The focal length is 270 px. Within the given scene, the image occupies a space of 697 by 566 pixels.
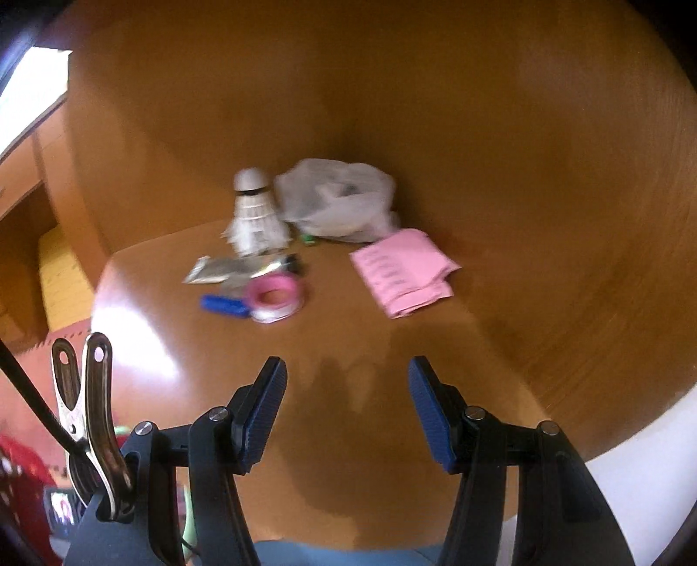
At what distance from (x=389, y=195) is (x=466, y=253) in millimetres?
80

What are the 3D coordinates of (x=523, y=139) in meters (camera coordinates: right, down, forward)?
(0.107, -0.095, 0.119)

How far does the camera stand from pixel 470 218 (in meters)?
0.187

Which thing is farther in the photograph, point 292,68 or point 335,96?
point 335,96

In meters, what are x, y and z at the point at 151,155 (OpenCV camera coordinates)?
(-0.233, -0.163, 0.220)

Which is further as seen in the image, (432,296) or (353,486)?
(432,296)

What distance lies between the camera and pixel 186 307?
20.1 cm

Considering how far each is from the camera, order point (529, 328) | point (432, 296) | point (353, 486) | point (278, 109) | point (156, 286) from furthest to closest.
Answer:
point (278, 109) > point (156, 286) > point (432, 296) > point (529, 328) > point (353, 486)

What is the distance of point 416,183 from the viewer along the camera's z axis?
0.239 m

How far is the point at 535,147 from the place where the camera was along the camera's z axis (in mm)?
114

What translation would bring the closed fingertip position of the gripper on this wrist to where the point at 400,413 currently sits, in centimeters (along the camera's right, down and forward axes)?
(2.9, 3.4, 1.6)

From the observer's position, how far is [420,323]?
196 mm

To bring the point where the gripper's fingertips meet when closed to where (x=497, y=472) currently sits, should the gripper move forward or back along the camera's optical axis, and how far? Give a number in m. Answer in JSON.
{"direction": "back", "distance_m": 0.080}

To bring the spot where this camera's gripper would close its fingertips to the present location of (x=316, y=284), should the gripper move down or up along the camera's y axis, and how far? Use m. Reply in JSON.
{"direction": "up", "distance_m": 0.044}

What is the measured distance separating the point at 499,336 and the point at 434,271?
72 millimetres

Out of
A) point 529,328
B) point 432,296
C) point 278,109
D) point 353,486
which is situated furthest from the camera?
point 278,109

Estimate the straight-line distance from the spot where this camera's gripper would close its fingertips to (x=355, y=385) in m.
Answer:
0.036

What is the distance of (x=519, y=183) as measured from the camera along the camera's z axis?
135mm

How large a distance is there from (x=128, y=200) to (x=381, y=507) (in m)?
0.395

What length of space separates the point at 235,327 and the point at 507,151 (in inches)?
9.01

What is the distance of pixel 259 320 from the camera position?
19.4 cm

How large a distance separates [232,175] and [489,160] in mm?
281

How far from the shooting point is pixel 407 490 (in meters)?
0.111

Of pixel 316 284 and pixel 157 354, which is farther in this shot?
pixel 316 284

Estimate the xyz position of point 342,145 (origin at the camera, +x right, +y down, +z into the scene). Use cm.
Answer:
(-0.9, -19.3, 31.2)

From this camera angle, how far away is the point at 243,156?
275 millimetres

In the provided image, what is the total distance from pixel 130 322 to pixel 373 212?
0.791ft
